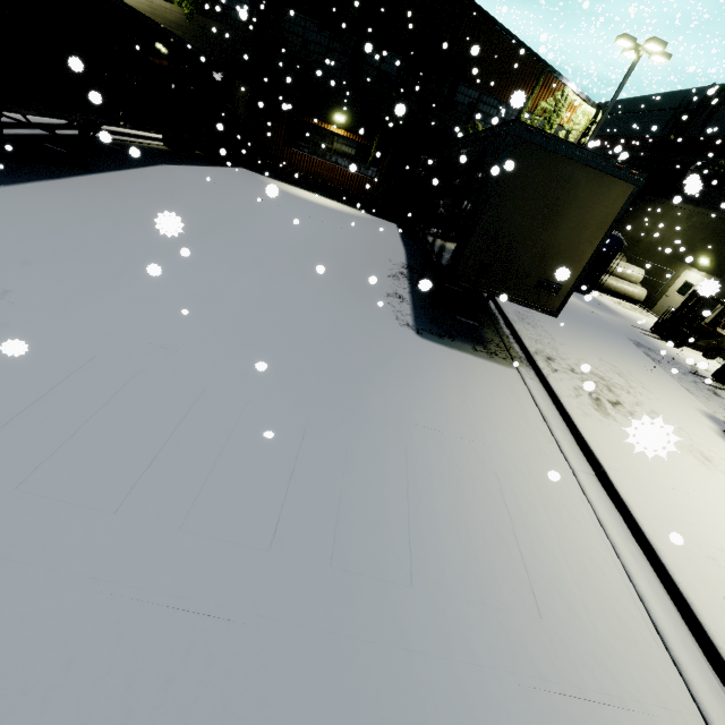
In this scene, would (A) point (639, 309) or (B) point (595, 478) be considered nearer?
(B) point (595, 478)

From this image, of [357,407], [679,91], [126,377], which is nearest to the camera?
[126,377]

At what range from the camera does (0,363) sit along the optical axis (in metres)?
4.06

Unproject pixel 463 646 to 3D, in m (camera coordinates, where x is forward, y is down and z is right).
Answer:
(3.22, 2.52, 0.90)

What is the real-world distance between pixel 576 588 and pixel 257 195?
584 inches

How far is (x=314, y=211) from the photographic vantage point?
15.2 meters

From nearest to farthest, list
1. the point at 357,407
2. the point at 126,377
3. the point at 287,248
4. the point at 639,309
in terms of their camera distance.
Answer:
the point at 126,377 → the point at 357,407 → the point at 287,248 → the point at 639,309

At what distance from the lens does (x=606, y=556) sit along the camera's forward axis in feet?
15.1

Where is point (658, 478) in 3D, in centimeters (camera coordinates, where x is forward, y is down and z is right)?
(603, 193, 493)

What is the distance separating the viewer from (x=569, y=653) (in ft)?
11.4

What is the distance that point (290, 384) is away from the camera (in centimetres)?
538

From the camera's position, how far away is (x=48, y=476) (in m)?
3.26

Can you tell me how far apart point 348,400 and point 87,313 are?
156 inches

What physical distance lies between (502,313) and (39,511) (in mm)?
10876

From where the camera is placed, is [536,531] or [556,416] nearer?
[536,531]

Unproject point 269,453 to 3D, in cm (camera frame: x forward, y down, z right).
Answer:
(424, 107, -109)

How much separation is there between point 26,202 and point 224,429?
7290mm

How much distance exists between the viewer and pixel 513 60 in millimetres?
17266

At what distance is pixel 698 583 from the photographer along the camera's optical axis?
14.2ft

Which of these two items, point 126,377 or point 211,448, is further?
point 126,377

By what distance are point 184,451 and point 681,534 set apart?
21.7 ft

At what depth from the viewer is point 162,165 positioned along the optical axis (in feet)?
42.1

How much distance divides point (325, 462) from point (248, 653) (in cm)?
198
